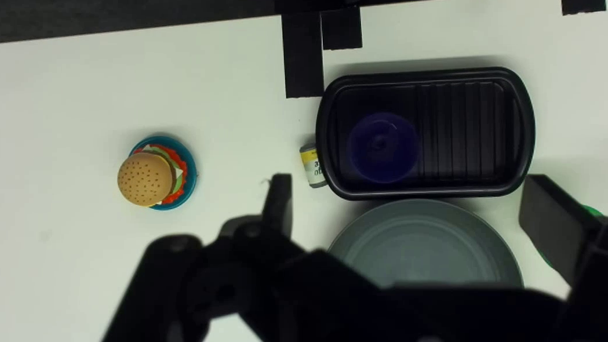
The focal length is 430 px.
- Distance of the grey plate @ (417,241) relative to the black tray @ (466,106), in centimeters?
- 18.3cm
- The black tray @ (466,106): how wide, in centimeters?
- 15.2cm
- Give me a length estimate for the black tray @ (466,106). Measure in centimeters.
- 26.2cm
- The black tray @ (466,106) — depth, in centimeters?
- 52.6cm
